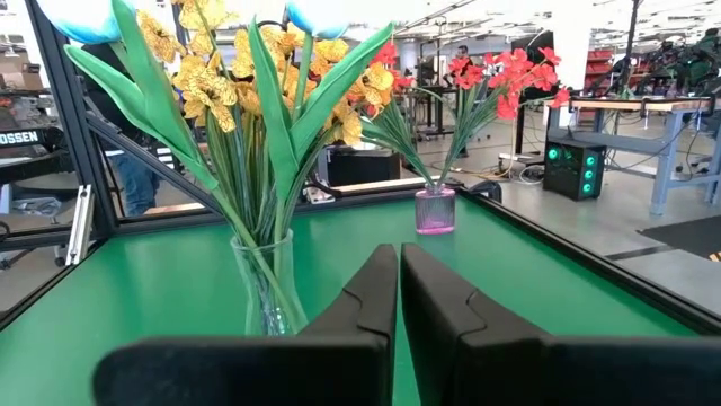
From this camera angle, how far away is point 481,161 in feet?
14.396

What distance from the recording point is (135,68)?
0.572 ft

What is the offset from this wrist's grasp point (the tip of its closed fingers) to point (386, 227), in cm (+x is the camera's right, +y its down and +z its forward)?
(4.0, 2.8, 55.3)

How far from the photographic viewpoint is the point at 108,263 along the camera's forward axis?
0.588 m

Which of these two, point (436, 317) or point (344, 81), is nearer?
point (436, 317)

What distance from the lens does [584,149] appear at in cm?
300.7

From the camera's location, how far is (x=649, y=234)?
241.9 centimetres

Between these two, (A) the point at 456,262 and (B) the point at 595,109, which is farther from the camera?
(B) the point at 595,109

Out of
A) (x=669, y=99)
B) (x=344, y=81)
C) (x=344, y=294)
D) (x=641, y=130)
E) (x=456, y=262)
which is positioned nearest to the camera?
(x=344, y=294)

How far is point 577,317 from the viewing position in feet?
1.253

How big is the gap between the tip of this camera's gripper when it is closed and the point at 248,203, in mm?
172

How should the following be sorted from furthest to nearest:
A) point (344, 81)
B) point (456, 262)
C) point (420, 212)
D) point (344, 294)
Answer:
point (420, 212), point (456, 262), point (344, 81), point (344, 294)

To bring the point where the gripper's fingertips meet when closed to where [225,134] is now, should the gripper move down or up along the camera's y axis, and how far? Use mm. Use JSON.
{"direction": "up", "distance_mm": 61}

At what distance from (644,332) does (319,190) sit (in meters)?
0.599

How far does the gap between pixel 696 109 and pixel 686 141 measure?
0.340m

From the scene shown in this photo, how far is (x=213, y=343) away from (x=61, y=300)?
600 millimetres

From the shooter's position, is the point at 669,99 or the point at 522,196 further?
the point at 522,196

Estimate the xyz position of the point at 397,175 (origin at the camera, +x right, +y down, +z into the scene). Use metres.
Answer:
(0.288, -0.197, 2.778)

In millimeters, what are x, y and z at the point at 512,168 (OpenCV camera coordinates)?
(1621, -348, 3875)

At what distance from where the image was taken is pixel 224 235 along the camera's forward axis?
0.676 meters

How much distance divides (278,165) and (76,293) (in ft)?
1.482

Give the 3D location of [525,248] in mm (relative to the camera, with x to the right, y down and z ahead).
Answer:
(247, 70, 542)

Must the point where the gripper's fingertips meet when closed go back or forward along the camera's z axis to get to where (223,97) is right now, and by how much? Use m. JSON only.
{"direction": "forward", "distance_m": 0.111}

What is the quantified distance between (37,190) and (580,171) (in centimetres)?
439.9

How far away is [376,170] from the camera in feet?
8.879

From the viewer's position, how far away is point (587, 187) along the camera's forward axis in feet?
10.122

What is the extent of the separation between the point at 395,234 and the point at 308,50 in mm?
449
